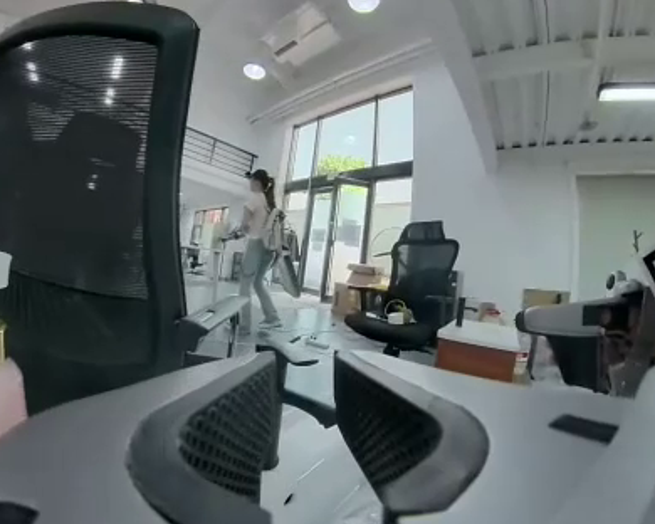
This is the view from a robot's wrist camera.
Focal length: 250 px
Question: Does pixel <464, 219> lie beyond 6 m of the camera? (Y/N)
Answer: N

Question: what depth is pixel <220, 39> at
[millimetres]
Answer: Somewhere near 3955 mm.

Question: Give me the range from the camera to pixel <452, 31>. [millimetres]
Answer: Estimated at 1244 mm.

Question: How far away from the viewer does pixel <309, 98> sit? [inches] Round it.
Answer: That's 194 in.

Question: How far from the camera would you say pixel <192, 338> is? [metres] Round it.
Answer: Close to 0.27 m.

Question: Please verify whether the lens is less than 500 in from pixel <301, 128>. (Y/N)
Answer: Y

